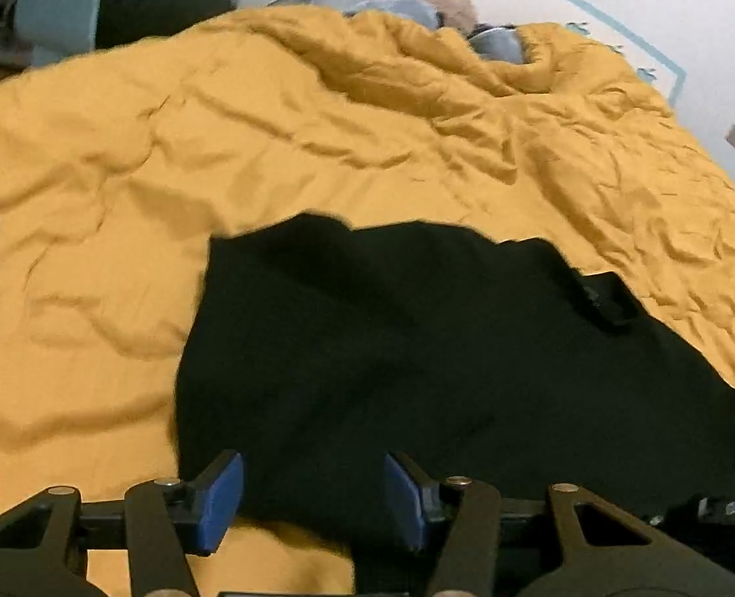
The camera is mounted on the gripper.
depth of point column 417, row 420 (meters): 0.27
point column 450, row 148 camera distance (meters): 0.69
point column 609, row 201 vs point column 570, row 569 closest: point column 570, row 569
point column 88, row 84 or point column 646, row 299 in front: point column 88, row 84
point column 574, row 22 depth value (meters): 1.54
